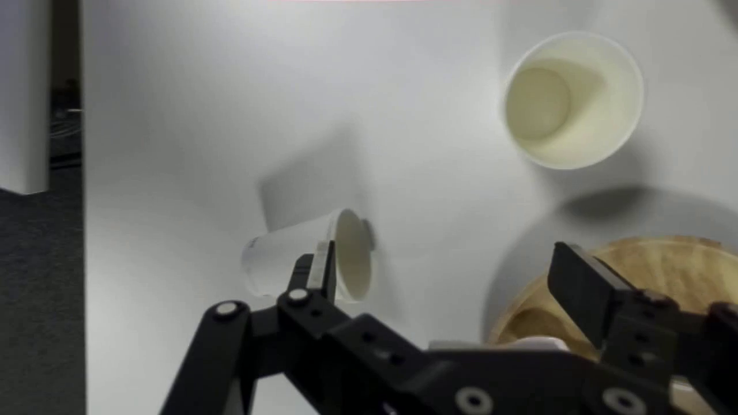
### Find the distance between the spot at pixel [671, 202] and the camera.
Somewhere near 34.0 centimeters.

### Please tell me the depth of the spot at pixel [202, 152] as seen from the camera.
I'd estimate 38.3 centimeters.

### quick q: the spot at pixel [273, 385] under 30 centimeters from the cam? Return a boolean.
False

### What distance separates the spot at pixel [24, 219] from the camera?
It's roughly 133.0 centimeters from the lens.

### How far is the spot at pixel [697, 29] from me, looking through this camera?
Approximately 30.9 centimeters.

